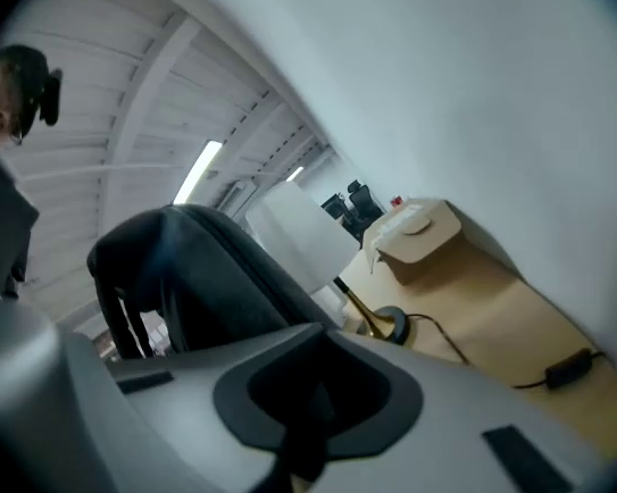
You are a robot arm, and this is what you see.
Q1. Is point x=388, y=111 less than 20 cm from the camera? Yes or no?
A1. no

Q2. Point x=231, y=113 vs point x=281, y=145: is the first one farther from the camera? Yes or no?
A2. no

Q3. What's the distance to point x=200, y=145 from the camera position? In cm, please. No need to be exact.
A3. 226 cm

